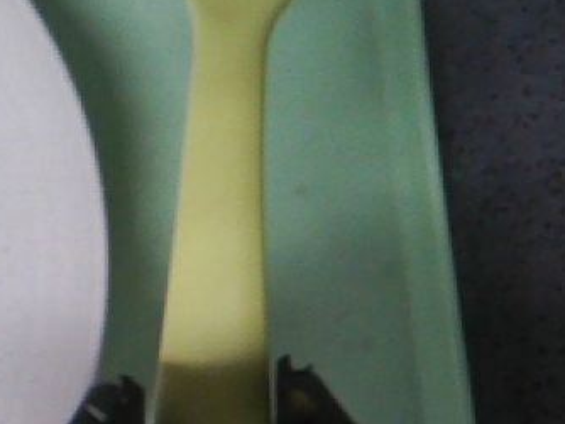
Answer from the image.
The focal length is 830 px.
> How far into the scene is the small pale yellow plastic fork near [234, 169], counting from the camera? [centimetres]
About 12.5 centimetres.
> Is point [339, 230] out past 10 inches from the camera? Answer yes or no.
No.
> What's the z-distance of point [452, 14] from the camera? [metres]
About 0.220 metres.
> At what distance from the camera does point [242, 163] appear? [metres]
About 0.126 metres.
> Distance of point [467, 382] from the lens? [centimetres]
About 19.9 centimetres.
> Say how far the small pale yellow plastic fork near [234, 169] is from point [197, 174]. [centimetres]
About 0.6 centimetres.
